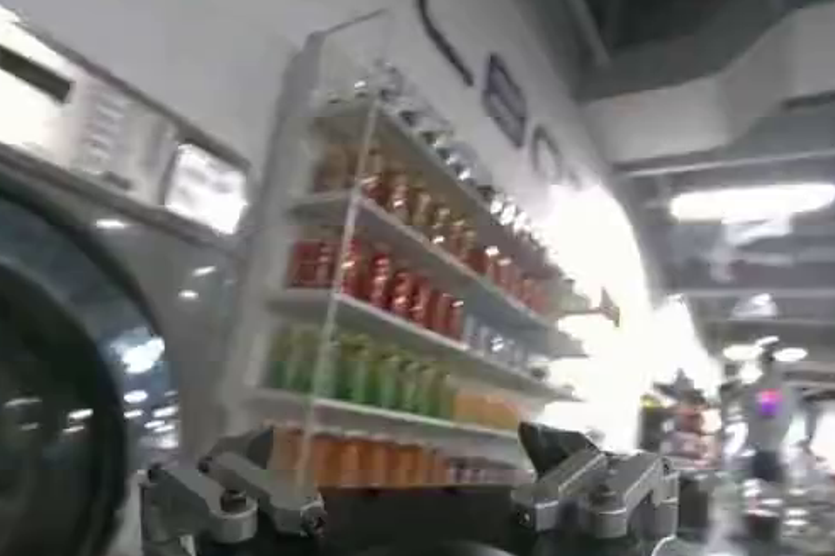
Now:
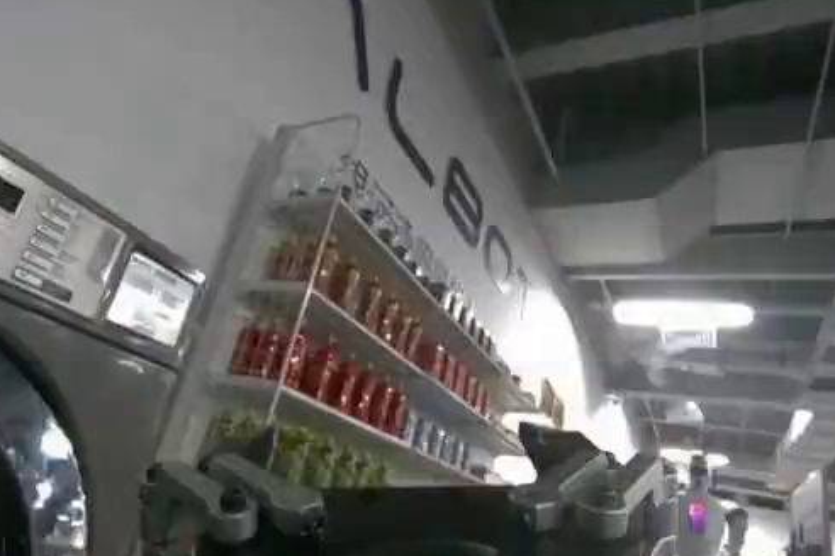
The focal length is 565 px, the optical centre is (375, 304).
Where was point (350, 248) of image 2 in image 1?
[393, 153]
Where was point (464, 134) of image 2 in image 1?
[501, 25]
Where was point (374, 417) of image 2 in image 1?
[431, 322]
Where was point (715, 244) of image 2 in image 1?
[789, 120]
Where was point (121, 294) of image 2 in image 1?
[176, 184]
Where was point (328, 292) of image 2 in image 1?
[375, 199]
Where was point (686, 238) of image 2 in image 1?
[754, 116]
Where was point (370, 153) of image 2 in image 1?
[405, 53]
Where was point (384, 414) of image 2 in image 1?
[441, 319]
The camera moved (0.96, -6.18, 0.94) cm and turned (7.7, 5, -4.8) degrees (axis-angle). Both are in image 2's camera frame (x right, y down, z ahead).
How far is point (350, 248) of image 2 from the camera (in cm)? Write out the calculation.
Match in image 1: (393, 153)
Lens distortion: small
Without the rotation = (393, 153) rotated by (-7.7, -5, 4.8) degrees = (353, 232)
Disparity in y = 232 - 248 = -16 px
Pixels from centre = 232 - 304 = -72 px
Depth = (focal length * move down - pixels from centre * move ahead) / disparity = (565 * (-6.18) - (-72) * 0.94) / (-16) = (-3491.7 - (-67.68)) / (-16) = -3424.02 / (-16) = 214.0 cm
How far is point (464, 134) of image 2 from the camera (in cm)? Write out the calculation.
Match in image 1: (501, 25)
Lens distortion: small
Without the rotation = (501, 25) rotated by (-7.7, -5, 4.8) degrees = (463, 126)
Disparity in y = 126 - 134 = -8 px, too small to triangulate
Depth by eye: about 375.5 cm
